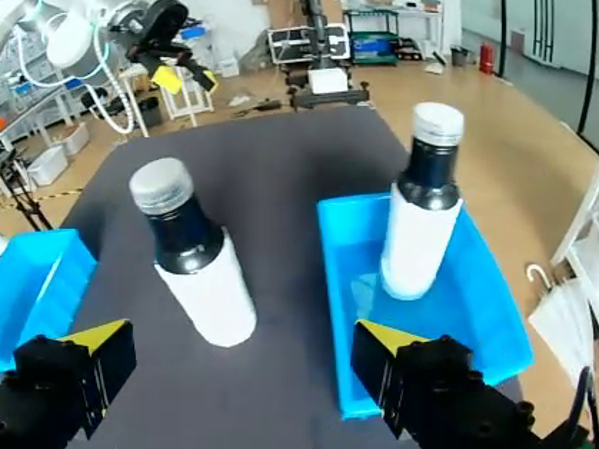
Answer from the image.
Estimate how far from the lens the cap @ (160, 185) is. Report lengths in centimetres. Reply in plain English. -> In this image, the depth of the cap @ (160, 185) is roughly 18.3 cm.
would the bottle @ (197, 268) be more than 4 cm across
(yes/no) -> Yes.
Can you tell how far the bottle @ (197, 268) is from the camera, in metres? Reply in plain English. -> Looking through the camera, the bottle @ (197, 268) is about 0.217 m away.
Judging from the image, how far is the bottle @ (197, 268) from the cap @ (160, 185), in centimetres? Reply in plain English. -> Between the bottle @ (197, 268) and the cap @ (160, 185), the distance is 6.9 cm.
